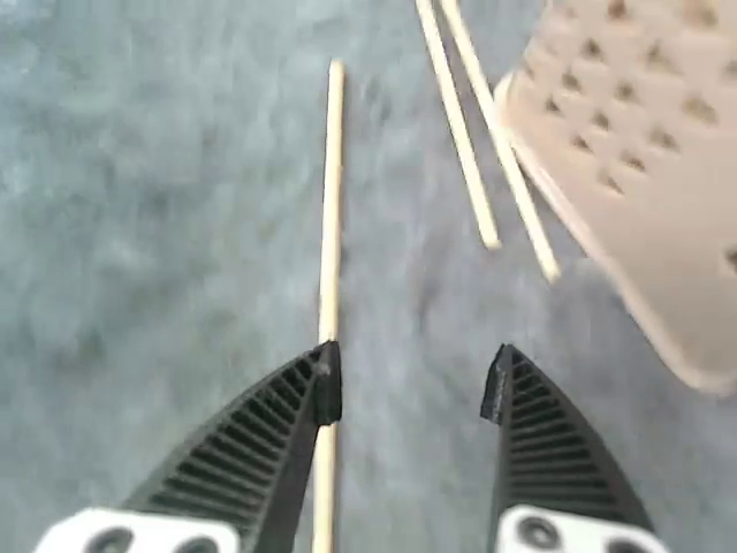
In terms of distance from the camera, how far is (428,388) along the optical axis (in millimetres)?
191

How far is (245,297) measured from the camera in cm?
19.4

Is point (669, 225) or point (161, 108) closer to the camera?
point (669, 225)

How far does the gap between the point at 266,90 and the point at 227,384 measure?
0.12 meters

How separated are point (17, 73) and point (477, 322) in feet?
0.69

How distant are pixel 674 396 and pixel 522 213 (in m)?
0.09

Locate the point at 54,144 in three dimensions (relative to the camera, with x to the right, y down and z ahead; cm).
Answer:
(-12.7, -5.2, 20.3)

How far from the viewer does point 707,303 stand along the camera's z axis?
165mm

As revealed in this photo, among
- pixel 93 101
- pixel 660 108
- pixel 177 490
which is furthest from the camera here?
pixel 93 101

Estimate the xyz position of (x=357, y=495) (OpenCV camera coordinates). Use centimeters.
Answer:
(-0.8, 7.6, 18.1)

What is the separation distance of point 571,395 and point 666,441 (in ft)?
0.12

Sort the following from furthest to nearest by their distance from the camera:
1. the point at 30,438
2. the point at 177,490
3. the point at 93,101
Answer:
the point at 93,101, the point at 30,438, the point at 177,490

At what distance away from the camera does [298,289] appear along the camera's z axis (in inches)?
7.73

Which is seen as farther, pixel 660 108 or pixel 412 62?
pixel 412 62

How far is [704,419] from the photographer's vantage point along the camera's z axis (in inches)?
7.68

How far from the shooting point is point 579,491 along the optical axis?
0.280ft

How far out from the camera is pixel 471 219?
207 millimetres

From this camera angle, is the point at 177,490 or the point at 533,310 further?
the point at 533,310

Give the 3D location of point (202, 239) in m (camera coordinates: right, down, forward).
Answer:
(-0.068, -0.015, 0.198)

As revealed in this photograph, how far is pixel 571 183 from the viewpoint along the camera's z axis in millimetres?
196

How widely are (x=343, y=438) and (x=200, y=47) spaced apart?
0.17 m

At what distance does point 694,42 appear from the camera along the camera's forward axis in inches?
4.97

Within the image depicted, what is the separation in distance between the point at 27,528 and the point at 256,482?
136 millimetres
